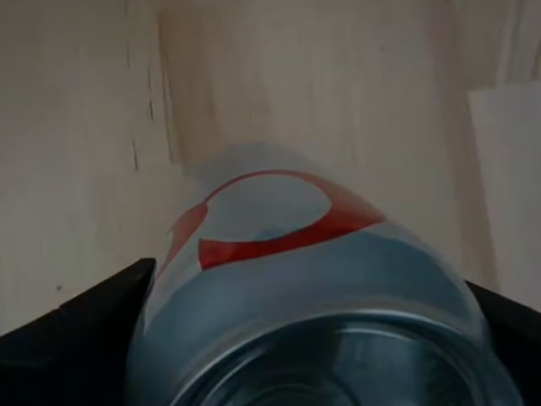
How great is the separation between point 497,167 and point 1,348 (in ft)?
0.670

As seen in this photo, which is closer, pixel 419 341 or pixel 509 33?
pixel 419 341

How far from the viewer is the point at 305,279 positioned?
70 mm

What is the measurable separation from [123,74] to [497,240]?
0.630 ft

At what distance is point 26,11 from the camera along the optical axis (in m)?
0.184

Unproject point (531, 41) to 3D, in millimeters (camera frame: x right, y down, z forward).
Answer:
(124, -77, 197)

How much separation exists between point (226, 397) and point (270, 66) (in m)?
0.157

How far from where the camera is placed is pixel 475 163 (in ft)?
0.634

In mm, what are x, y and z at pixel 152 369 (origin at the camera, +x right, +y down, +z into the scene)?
(-21, 29, 68)

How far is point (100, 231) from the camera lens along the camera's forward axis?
0.182 meters

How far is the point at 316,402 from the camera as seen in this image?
2.80 inches

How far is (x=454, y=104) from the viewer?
0.636ft

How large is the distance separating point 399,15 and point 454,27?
0.026m

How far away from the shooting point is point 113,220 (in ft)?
0.598

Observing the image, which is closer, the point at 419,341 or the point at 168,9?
the point at 419,341

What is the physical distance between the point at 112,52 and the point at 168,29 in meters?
0.029

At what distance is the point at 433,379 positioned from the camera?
0.242 feet

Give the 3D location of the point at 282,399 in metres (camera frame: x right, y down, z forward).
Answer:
(0.002, 0.035, 0.070)

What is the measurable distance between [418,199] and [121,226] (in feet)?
0.457

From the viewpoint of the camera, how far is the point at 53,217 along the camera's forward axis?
18.1 cm

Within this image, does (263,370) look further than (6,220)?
No
